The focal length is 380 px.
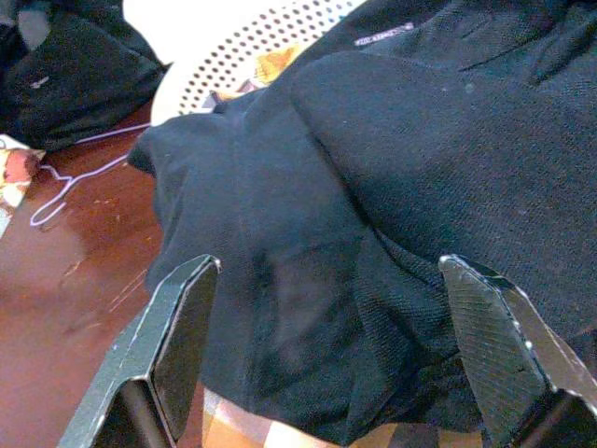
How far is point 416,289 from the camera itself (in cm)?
11.8

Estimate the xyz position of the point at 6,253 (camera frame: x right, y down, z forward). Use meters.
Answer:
(-0.342, 0.036, 0.435)

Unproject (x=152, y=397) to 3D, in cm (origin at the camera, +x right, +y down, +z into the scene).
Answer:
(-2.6, 3.1, 6.6)

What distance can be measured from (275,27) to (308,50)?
0.215 meters

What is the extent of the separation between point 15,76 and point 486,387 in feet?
2.124

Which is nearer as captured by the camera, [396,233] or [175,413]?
[175,413]

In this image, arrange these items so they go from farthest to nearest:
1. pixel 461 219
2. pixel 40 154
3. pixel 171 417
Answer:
pixel 40 154 → pixel 461 219 → pixel 171 417

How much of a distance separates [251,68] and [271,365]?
327mm

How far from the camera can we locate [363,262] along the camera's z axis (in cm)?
14.9

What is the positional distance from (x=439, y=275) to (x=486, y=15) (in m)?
0.134

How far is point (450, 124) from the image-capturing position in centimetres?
13.1

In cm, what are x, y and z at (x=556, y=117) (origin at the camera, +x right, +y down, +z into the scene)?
(8.6, -3.6, 12.8)

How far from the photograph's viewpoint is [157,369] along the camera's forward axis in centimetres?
6.6

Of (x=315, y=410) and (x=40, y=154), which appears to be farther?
(x=40, y=154)

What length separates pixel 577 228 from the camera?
116 mm

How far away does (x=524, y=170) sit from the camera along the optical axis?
12.3 centimetres

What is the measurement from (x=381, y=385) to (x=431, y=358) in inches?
0.79

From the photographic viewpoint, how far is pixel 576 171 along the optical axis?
0.121 meters

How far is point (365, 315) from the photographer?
0.134m

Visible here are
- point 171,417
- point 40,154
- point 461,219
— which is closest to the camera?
point 171,417

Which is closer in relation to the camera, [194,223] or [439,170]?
[439,170]

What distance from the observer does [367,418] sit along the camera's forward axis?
0.426 ft

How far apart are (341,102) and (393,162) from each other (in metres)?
0.042
